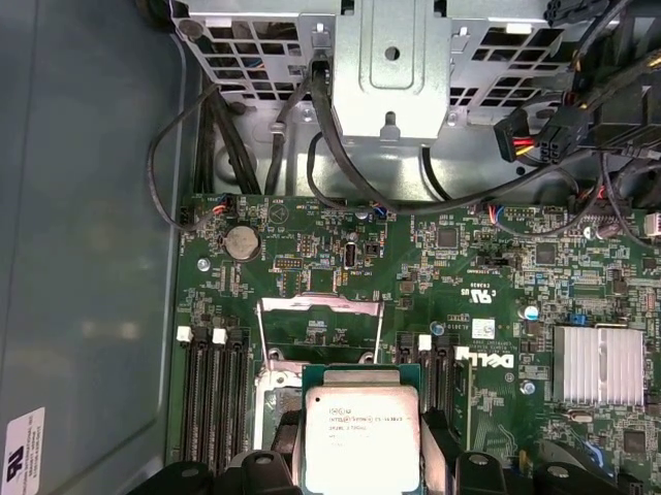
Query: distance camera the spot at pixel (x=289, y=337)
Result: 24.4cm
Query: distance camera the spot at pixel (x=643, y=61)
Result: 16.3cm
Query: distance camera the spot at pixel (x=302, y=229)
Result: 24.9cm
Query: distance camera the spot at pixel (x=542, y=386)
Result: 23.7cm
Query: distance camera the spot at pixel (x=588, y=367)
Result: 22.8cm
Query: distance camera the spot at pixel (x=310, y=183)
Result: 20.7cm
